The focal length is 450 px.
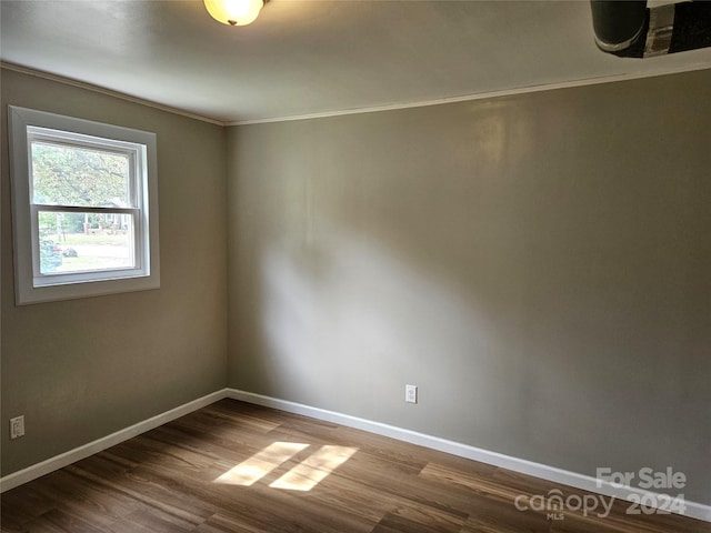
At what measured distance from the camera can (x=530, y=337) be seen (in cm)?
284

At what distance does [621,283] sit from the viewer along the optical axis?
2.57 meters

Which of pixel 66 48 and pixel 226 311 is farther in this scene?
pixel 226 311

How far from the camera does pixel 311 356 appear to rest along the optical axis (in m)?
3.67

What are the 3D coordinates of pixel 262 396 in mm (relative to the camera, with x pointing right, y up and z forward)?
(-810, -1140, 3943)

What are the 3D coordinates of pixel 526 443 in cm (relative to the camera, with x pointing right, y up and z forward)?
(109, -113, 289)

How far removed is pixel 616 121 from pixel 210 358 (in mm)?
3467

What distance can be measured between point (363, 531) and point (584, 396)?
1.50 metres

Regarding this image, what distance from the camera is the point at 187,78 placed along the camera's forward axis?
265 centimetres

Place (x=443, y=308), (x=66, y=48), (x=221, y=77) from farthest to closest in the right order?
(x=443, y=308), (x=221, y=77), (x=66, y=48)

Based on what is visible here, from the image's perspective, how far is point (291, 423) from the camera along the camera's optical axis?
3.57 metres

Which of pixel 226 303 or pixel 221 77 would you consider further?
pixel 226 303

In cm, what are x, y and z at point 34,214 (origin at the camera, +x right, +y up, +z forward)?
(-188, 30, 265)

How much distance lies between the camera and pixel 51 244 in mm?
2777

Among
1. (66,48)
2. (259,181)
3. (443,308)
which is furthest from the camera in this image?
(259,181)

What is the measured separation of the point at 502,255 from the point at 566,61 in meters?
1.15

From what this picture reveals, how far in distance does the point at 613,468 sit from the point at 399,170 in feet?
7.50

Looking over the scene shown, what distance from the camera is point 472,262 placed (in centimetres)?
299

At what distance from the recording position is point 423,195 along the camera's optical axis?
3127 mm

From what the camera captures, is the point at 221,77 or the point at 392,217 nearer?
the point at 221,77

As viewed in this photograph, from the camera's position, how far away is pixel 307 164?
3.58 meters

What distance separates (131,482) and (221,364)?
4.66ft

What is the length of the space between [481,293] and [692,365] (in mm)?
1180
